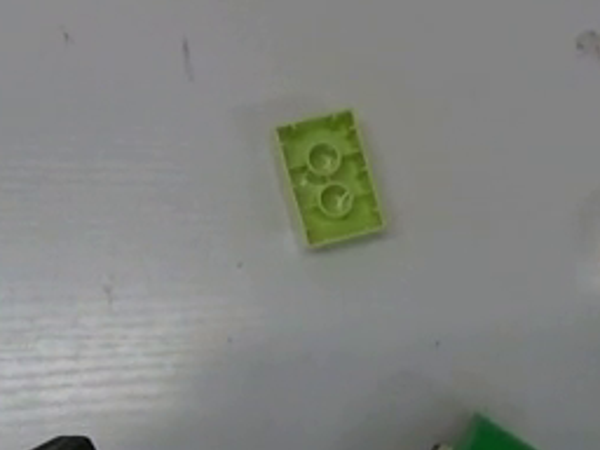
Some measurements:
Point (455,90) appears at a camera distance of 15.1 in.
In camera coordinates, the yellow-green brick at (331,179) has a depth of 14.2 in.
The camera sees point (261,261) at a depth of 14.3 in.
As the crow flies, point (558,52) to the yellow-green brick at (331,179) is 4.5 in.
